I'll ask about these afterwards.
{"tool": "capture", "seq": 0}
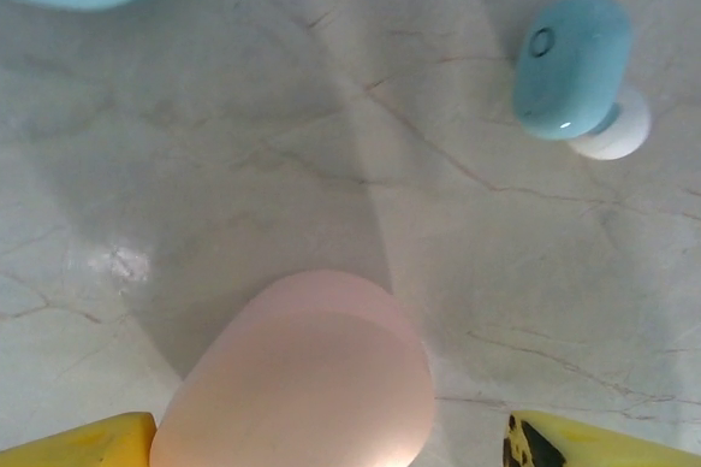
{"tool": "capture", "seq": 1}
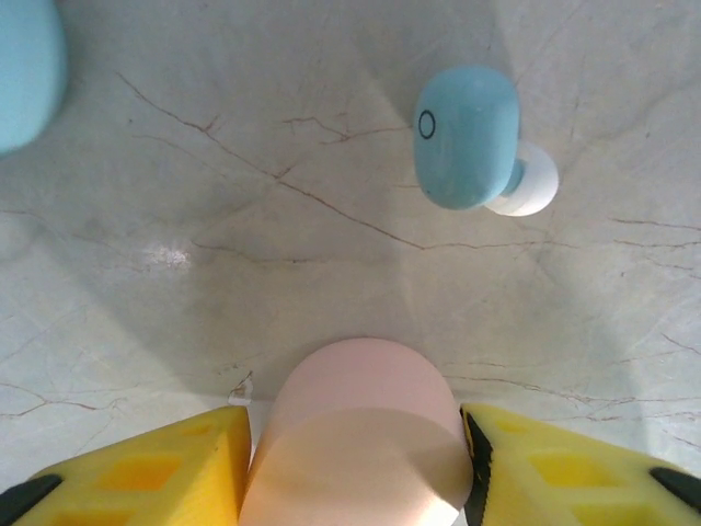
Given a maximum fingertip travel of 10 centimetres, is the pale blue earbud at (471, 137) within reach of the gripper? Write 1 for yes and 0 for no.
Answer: 1
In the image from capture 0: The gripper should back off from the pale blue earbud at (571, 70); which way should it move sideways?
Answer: left
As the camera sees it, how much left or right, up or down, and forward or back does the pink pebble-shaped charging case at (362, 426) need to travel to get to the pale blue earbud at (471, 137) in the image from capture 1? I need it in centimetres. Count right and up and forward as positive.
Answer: 1.5, 4.9, -2.0
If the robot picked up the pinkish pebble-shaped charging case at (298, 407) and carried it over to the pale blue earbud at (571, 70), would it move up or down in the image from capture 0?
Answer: up
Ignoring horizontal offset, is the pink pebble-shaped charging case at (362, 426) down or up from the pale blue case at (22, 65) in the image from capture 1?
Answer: down
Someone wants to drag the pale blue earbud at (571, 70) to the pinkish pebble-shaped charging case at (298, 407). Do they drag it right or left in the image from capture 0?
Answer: left
